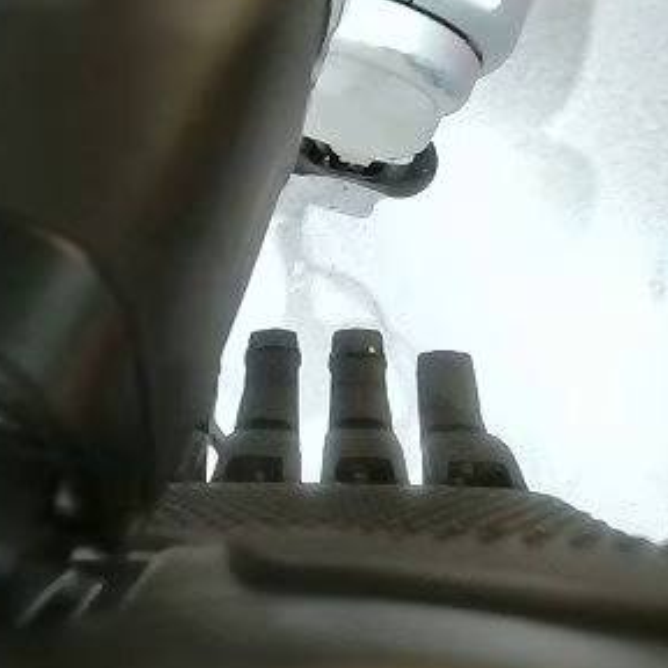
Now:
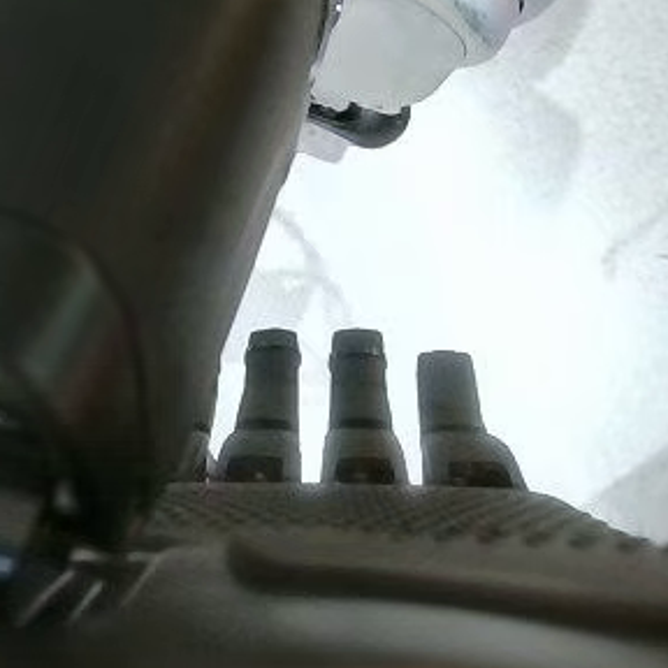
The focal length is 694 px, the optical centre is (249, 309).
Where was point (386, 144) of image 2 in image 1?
[417, 192]
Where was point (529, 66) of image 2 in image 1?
[548, 102]
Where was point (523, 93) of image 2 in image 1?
[545, 129]
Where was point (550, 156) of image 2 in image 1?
[581, 186]
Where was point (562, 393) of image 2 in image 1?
[627, 422]
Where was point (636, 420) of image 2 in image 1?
out of view
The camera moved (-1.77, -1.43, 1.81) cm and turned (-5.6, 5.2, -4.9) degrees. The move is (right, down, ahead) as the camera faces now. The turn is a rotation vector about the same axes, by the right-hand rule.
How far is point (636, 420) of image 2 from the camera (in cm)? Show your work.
In image 1: out of view, so can't triangulate
Depth ≈ 67.6 cm
